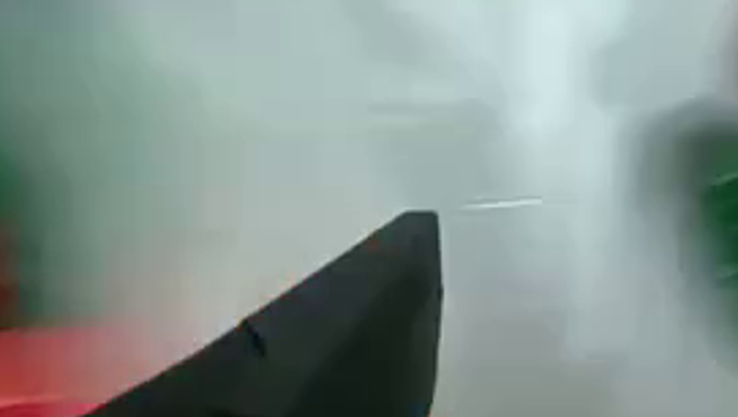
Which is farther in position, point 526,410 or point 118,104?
point 526,410

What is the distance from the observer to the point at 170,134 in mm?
235

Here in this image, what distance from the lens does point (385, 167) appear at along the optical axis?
24.2 centimetres

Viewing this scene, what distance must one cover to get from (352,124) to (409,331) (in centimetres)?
15.0

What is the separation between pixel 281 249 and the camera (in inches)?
9.93

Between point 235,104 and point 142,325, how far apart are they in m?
0.068

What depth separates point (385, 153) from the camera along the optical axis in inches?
9.48

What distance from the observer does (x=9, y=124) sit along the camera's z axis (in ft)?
0.752

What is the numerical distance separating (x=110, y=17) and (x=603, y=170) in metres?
0.134

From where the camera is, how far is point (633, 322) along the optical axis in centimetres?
27.2

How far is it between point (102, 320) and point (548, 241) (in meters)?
0.121

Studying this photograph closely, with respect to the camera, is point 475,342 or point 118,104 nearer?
point 118,104

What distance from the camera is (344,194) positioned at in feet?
0.806

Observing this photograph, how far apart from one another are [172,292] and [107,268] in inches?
0.70

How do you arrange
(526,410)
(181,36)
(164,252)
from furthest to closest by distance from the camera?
(526,410) > (164,252) > (181,36)

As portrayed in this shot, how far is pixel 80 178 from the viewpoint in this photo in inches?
9.37

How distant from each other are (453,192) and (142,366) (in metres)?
0.097

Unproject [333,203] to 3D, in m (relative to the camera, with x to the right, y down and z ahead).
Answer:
(-0.008, -0.002, 0.246)

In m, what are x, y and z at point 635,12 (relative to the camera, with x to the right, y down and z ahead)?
(0.071, -0.052, 0.225)

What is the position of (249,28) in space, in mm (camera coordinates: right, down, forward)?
(-28, -44, 223)

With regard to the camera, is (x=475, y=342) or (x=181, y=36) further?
(x=475, y=342)

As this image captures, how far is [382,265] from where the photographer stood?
9.2 centimetres

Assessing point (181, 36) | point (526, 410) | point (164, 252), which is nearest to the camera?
point (181, 36)
